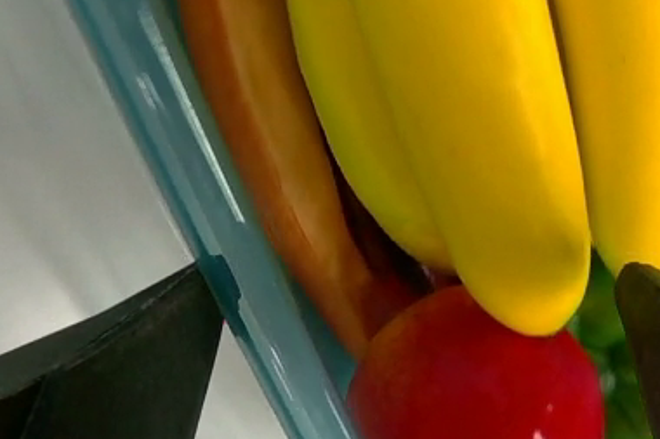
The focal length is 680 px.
How far should the hand move laterally to line up with the red fruit at (478,415)?
right: 1.2cm
Looking at this photo, what's the depth of the red fruit at (478,415)?
15.6cm
